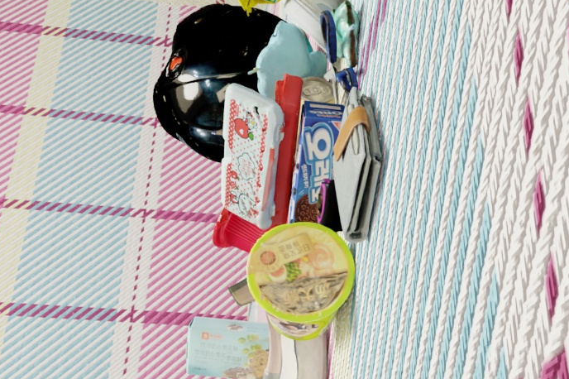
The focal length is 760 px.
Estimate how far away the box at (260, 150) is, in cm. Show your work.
Opposite edges: (283, 77), (267, 228)
True size ≈ 18.9 cm
Size in the image = √((283 − 267)² + (228 − 77)²) = 152 px
Distance from the camera = focal length × true size / size in the image = 760 × 18.9 / 152 = 94.5 cm
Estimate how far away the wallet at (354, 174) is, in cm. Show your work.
Opposite edges: (355, 87), (355, 242)
True size ≈ 15.1 cm
Size in the image = 242 − 87 = 155 px
Distance from the camera = focal length × true size / size in the image = 760 × 15.1 / 155 = 74.0 cm
